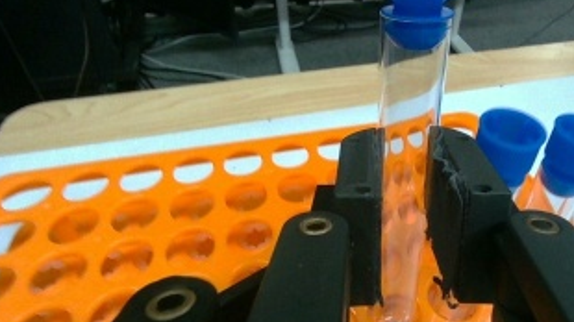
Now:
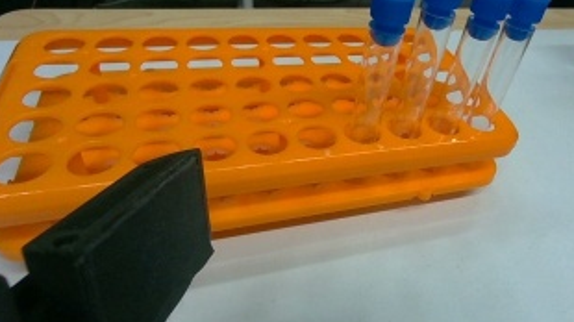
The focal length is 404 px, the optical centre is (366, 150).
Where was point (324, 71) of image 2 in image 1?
hidden
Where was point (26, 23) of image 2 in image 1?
[37, 120]
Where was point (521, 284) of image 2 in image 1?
out of view
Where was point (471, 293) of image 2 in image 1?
out of view
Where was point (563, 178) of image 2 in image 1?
out of view
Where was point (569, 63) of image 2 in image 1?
out of view
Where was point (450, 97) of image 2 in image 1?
hidden
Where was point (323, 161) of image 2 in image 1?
out of view
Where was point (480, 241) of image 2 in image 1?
out of view
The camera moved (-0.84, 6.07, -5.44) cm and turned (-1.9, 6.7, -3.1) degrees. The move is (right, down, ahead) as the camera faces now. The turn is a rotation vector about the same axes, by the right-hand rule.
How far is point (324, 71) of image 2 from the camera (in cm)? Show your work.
Same point in image 1: hidden, so can't triangulate
Depth by eye ≈ 23.0 cm
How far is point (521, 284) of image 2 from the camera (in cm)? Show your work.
Same point in image 1: out of view, so can't triangulate
Depth by eye ≈ 20.2 cm
